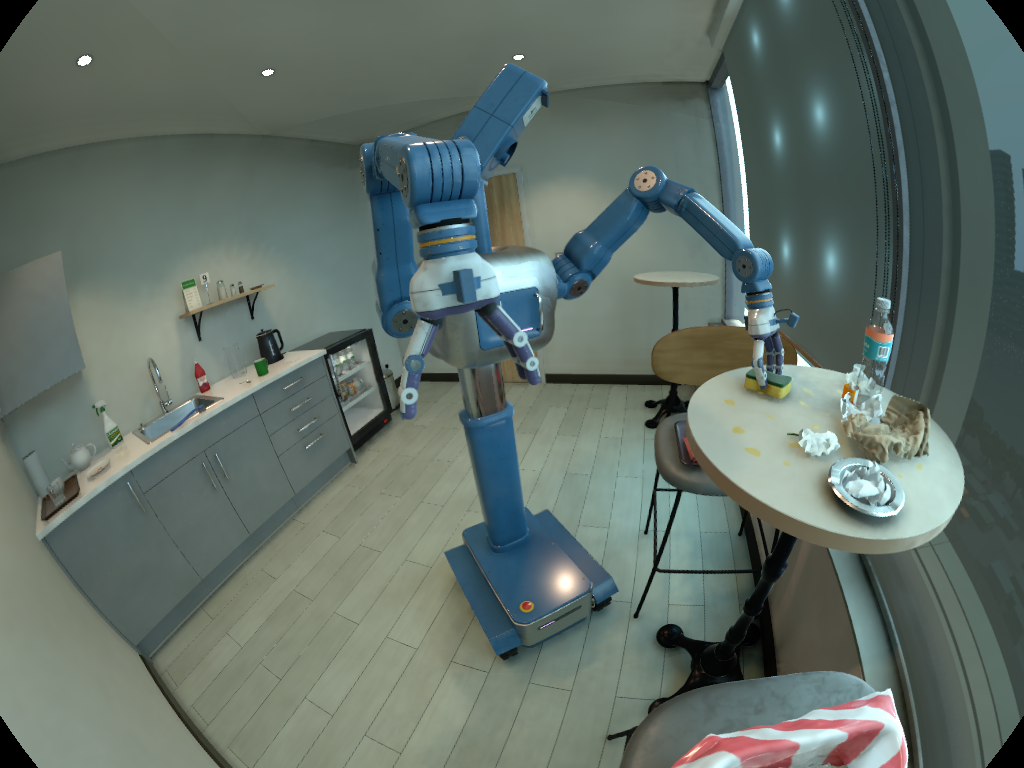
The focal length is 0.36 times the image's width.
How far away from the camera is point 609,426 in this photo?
266.3cm

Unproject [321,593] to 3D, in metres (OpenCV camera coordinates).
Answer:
(-0.950, 1.045, 1.456)

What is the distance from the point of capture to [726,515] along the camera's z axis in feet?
5.340

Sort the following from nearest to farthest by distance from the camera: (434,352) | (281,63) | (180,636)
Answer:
(434,352)
(180,636)
(281,63)

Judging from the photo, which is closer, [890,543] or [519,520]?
[890,543]

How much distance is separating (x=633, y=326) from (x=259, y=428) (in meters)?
2.944

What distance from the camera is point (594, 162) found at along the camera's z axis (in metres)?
2.602

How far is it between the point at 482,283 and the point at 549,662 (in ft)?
4.521

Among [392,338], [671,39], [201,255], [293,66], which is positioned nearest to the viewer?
[293,66]

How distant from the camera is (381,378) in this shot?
2.955 meters

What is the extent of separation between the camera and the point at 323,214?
9.073 ft

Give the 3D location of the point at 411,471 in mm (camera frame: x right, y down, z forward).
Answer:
(-695, 605, 2430)

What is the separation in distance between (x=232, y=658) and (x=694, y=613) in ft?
6.827

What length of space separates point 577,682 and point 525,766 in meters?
0.376

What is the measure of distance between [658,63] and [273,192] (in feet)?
10.115

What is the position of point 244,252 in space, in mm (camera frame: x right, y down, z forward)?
(-1956, -962, 2073)

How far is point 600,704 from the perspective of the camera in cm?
90.3

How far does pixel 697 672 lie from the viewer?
0.849 meters

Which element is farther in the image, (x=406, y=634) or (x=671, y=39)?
(x=671, y=39)

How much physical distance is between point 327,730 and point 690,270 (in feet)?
11.975

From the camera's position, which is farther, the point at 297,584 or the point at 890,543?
the point at 297,584

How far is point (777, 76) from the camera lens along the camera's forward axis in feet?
2.755

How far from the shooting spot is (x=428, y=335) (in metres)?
0.360
